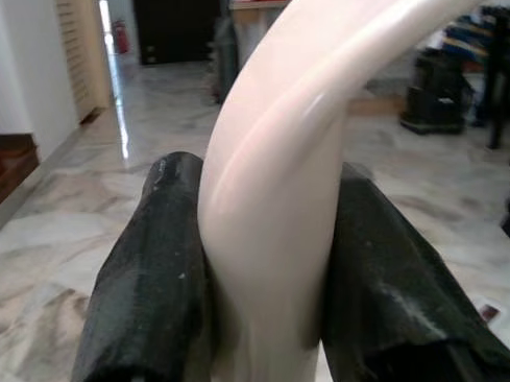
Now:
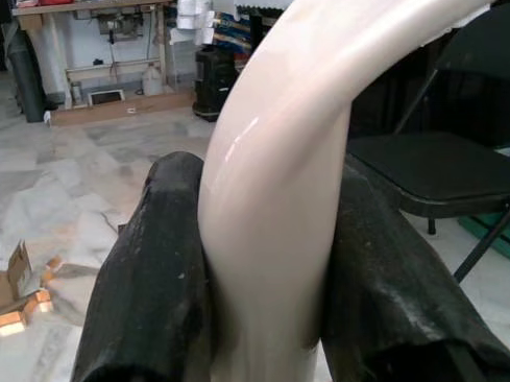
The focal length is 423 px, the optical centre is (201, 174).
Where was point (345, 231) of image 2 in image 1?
on the gripper
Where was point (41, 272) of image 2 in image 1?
hidden
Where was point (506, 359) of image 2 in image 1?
on the gripper
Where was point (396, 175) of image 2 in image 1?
out of view
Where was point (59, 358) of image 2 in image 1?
hidden
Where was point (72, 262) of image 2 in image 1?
hidden
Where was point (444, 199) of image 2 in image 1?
out of view
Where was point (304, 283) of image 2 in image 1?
on the gripper
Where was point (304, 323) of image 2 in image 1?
on the gripper
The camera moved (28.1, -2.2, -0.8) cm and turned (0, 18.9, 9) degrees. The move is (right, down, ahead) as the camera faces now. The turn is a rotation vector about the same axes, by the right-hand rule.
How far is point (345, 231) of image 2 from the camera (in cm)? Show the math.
Same point in image 1: it moves with the camera, so can't triangulate
Depth ≈ 6.7 cm
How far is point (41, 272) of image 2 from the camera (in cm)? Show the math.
Same point in image 1: hidden, so can't triangulate
Depth ≈ 134.7 cm
